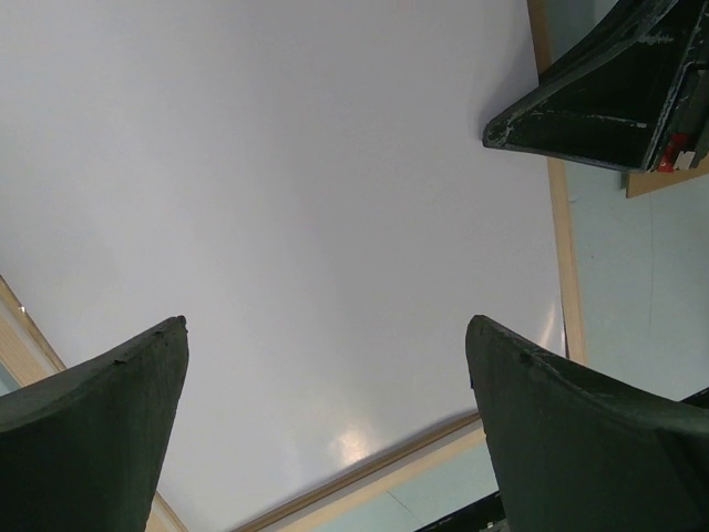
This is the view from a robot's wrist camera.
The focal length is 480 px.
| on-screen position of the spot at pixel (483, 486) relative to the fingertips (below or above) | below |
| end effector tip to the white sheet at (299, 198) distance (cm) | 14 |
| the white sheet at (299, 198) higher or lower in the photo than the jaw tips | higher |
